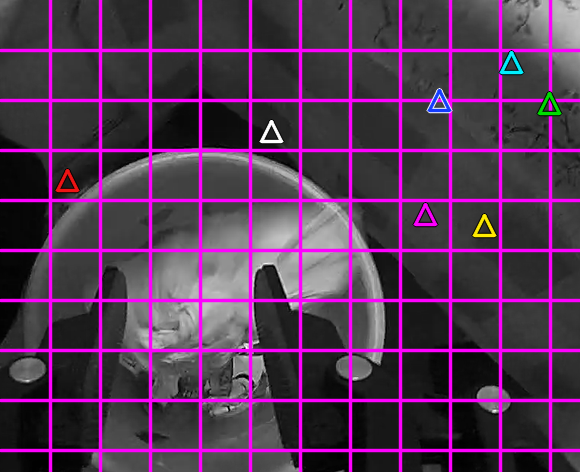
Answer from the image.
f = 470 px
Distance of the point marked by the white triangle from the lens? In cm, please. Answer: 35.3
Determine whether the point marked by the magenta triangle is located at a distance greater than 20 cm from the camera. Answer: Yes.
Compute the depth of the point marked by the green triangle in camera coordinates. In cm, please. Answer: 14.3
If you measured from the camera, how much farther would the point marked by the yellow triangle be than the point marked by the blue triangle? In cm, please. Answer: 5.3
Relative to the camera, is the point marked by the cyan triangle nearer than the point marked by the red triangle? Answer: Yes.
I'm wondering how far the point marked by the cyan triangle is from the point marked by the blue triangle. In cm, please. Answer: 4.0
